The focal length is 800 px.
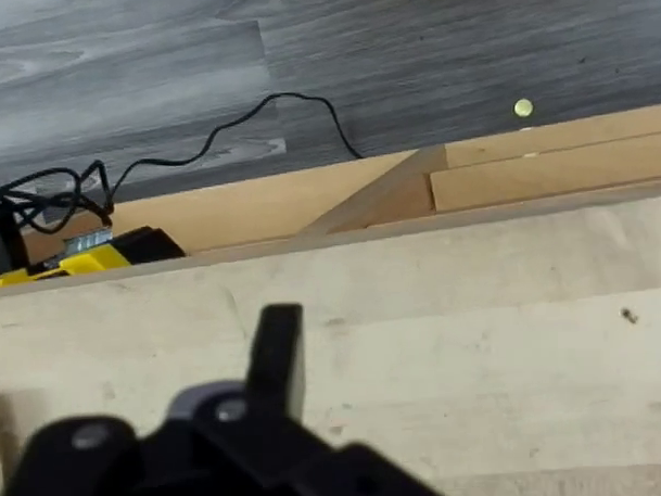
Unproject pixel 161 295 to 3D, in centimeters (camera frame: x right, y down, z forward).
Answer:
(-9.6, 2.7, 45.7)

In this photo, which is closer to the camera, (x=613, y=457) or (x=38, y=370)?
(x=613, y=457)

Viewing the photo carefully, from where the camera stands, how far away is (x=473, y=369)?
16.22 inches

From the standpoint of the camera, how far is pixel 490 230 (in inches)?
15.45

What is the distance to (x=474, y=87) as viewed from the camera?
1.305 metres

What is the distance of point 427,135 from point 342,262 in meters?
0.960

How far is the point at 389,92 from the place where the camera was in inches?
53.22

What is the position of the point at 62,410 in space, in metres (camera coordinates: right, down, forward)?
(-0.164, 0.100, 0.498)

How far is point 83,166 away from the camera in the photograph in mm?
1564

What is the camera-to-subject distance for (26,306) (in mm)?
486

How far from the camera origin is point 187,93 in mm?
1468

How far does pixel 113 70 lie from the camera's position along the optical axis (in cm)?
150.3

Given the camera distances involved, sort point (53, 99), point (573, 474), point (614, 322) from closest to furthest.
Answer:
point (614, 322), point (573, 474), point (53, 99)

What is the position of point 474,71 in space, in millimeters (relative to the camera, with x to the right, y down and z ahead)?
(238, -291, 1300)

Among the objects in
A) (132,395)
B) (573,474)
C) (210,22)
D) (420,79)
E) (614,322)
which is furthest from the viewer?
(210,22)

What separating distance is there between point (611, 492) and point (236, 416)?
0.348m

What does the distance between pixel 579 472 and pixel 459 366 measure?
0.273ft

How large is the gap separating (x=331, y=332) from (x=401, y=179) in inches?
21.19

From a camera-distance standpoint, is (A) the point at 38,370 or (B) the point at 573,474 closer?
(B) the point at 573,474

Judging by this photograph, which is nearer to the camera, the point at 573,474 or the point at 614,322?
the point at 614,322

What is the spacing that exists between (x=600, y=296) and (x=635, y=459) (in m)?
0.088

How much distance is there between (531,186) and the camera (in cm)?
102.1

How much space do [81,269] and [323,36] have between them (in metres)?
0.813
